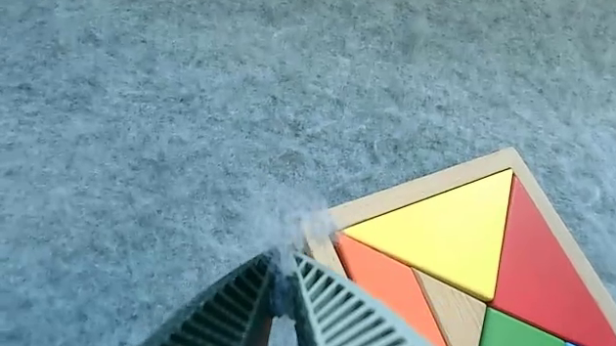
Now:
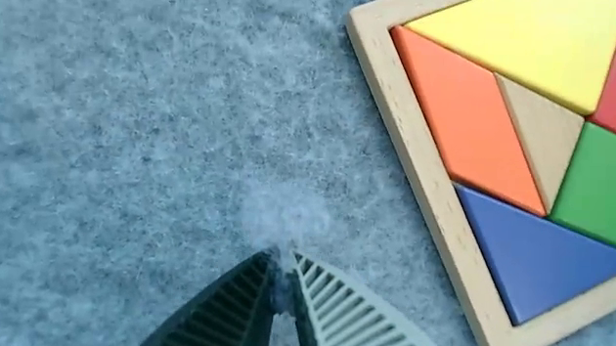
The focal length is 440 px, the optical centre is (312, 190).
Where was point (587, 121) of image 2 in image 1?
[488, 307]
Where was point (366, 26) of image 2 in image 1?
[311, 232]
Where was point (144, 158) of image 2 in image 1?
[116, 345]
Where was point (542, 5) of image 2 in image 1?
[442, 216]
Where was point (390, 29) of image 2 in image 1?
[330, 234]
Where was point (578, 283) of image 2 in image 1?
out of view
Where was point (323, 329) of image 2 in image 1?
on the gripper
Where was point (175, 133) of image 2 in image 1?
[147, 321]
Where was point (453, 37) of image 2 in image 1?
[378, 240]
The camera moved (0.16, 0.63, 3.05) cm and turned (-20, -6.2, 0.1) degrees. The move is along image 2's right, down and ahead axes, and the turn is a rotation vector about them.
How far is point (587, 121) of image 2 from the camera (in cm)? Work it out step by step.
Same point in image 1: (488, 307)
Lens distortion: small
With the camera's turn undone = (488, 307) rotated by (20, 6.2, -0.1) degrees = (540, 152)
Shift in x = 540 - 587 = -47 px
Pixels from centre = 540 - 312 = 228 px
Depth = (focal length * move right - pixels from centre * move ahead) / shift = (440 * 0.16 - 228 * 3.05) / (-47) = (70.4 - 695.4) / (-47) = -625 / (-47) = 13.3 cm
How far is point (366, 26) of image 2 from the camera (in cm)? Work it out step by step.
Same point in image 1: (311, 232)
Lens distortion: small
With the camera's turn undone = (311, 232) rotated by (20, 6.2, -0.1) degrees = (360, 75)
Shift in y = 75 - 26 = 49 px
Pixels from centre = 75 - 190 = -115 px
Depth = (focal length * move down - pixels from centre * move ahead) / shift = (440 * 0.63 - (-115) * 3.05) / 49 = (277.2 - (-350.75)) / 49 = 627.95 / 49 = 12.8 cm
